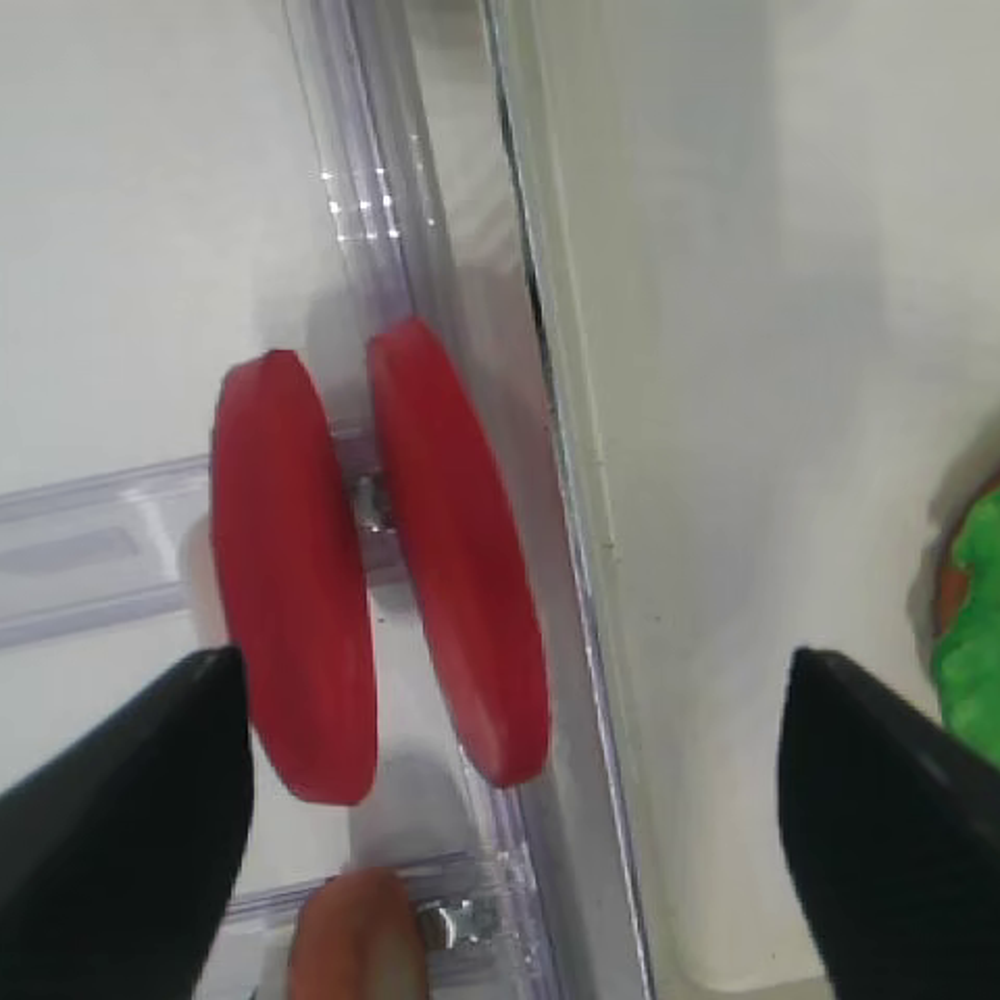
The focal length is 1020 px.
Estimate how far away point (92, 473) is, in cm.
22.1
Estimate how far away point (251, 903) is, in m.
0.257
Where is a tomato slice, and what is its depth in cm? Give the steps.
Position in the image: (284, 530)
Edges: (252, 361), (332, 802)
Apparent size = √((332 - 252)² + (802 - 361)²) = 448 px
Physical size ≈ 7.2 cm
Depth = focal length × physical size / apparent size = 1020 × 7.2 / 448 = 16.4 cm
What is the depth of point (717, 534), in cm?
23.6
